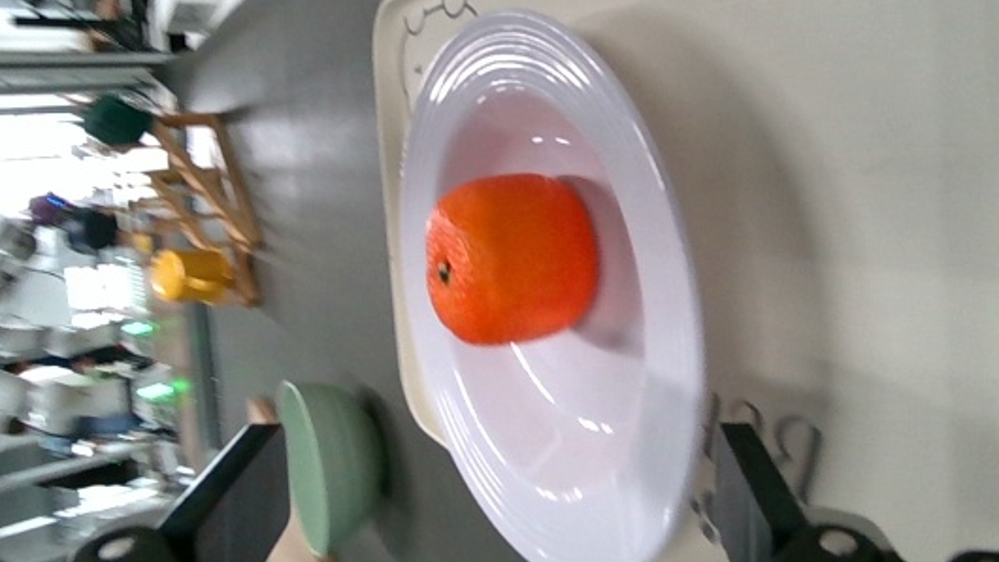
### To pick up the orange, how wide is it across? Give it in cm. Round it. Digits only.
7

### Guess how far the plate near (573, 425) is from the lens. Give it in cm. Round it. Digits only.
33

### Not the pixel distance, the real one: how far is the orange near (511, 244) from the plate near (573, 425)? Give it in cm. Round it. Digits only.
10

